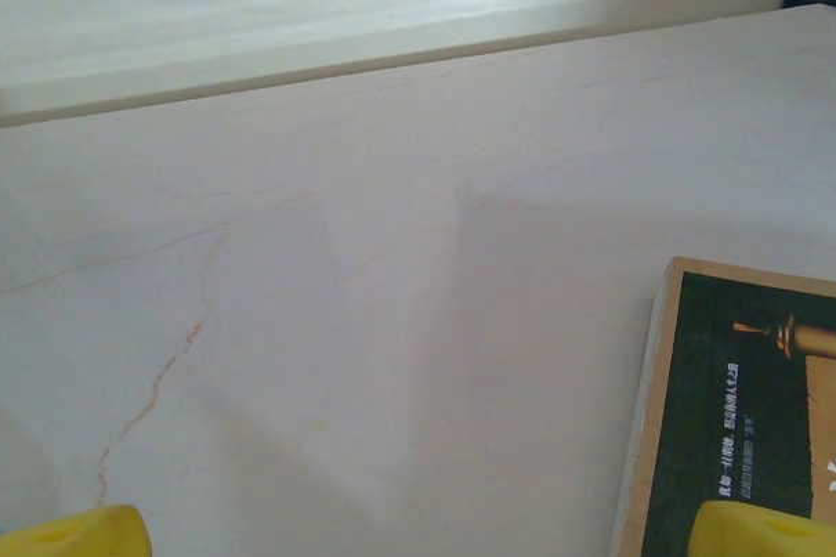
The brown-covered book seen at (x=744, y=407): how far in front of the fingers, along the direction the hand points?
The axial distance from the jaws to the brown-covered book seen at (x=744, y=407) is 0.067m.
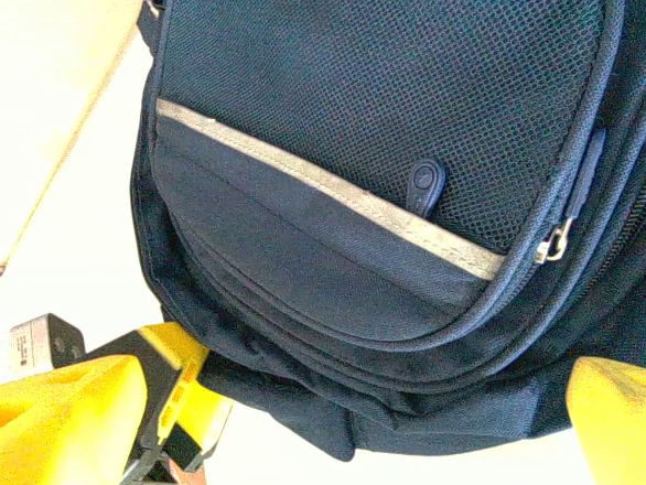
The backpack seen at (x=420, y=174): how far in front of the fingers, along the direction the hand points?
The axial distance from the jaws to the backpack seen at (x=420, y=174) is 0.078m.
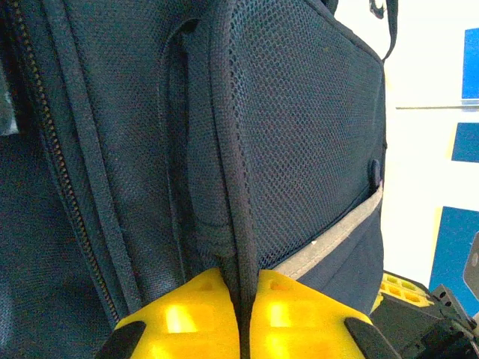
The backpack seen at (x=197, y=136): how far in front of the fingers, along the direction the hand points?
The axial distance from the jaws to the backpack seen at (x=197, y=136) is 0.015m.
